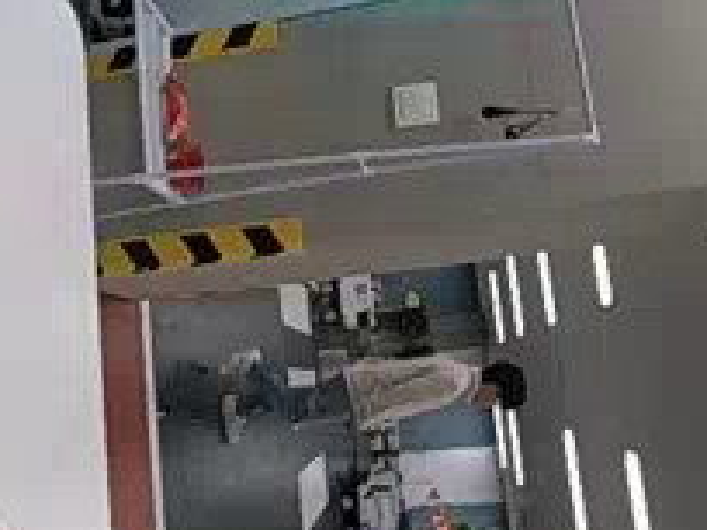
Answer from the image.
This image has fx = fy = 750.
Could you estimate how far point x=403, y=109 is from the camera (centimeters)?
222.9
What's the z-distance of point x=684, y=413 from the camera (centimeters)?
507.9
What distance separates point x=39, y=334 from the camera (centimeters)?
51.3
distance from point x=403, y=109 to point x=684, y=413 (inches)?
145.8
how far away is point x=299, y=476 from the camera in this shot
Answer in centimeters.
670.8
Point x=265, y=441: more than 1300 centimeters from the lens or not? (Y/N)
N.
